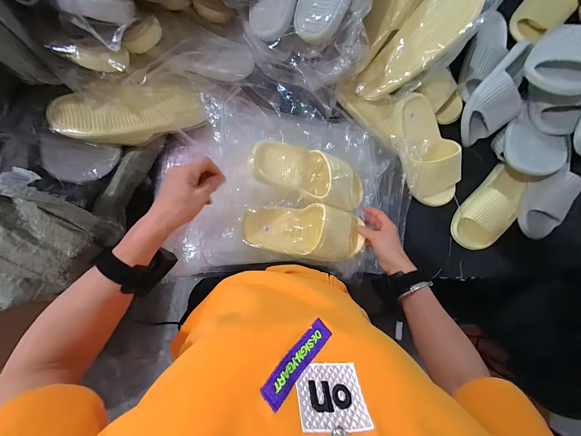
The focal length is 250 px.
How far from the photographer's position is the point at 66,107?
397 millimetres

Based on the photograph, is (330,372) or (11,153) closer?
(330,372)

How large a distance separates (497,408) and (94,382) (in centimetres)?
58.8

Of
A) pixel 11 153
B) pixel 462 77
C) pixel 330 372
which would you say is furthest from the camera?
pixel 462 77

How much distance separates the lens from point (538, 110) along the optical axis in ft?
1.762

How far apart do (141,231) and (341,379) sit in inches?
10.55

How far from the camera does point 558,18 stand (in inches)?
25.70

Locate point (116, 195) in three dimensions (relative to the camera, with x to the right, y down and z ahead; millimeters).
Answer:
(-315, -41, 445)

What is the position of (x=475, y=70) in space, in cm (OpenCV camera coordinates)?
(43.1, -34.5, 57.5)

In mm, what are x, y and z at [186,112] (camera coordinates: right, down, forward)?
(-197, -199, 465)

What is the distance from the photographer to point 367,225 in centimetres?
52.2

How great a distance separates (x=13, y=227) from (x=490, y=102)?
864 millimetres

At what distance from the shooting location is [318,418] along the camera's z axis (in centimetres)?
14.5

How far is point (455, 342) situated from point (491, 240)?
1.098 ft

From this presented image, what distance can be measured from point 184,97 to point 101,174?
0.206 metres

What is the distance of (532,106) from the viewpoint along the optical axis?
547 millimetres

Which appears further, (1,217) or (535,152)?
(535,152)

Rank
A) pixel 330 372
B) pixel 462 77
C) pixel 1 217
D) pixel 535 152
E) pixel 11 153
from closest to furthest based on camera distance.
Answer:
pixel 330 372, pixel 1 217, pixel 11 153, pixel 535 152, pixel 462 77

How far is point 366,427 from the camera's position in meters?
0.140

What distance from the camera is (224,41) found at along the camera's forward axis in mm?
482

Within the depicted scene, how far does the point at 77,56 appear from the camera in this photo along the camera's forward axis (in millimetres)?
368

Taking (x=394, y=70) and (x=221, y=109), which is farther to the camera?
(x=394, y=70)

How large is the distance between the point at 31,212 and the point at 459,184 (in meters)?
0.769
